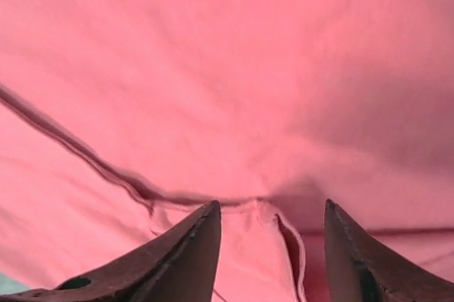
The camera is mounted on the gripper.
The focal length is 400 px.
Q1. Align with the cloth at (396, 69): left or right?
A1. Right.

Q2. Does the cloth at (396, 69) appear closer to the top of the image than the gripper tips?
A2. Yes.

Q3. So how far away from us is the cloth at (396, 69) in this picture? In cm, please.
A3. Roughly 16.7 centimeters.

